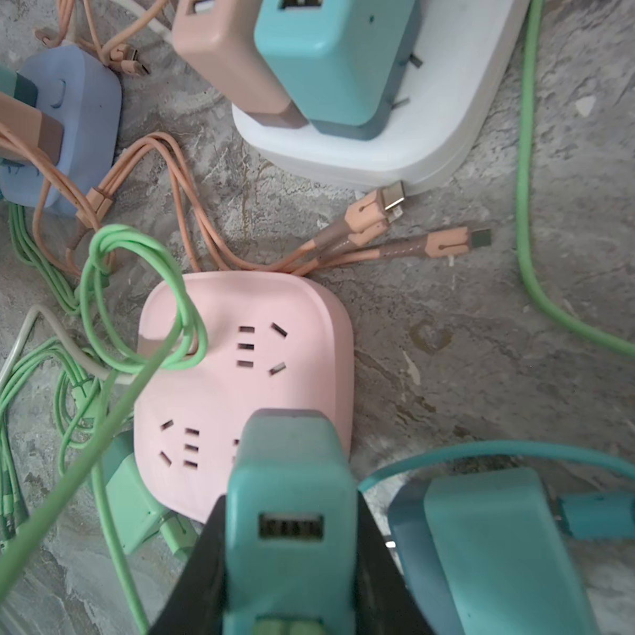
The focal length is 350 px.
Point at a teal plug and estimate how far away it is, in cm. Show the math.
Location: (293, 497)
Edge pixels: (226, 522), (356, 524)
Apparent span = sqrt((356 - 226)^2 + (524 - 522)^2) = 130 px
Real span: about 2.5 cm
Depth = focal length * real span / apparent span = 350 * 2.5 / 130 = 6.7 cm
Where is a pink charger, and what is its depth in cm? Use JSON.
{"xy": [279, 360], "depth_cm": 13.2}
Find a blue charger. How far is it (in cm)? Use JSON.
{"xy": [335, 49], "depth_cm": 8.0}
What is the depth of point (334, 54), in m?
0.081
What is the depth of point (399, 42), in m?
0.100
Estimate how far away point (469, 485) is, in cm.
10.8
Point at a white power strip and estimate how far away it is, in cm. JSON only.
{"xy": [469, 32], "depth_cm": 10.5}
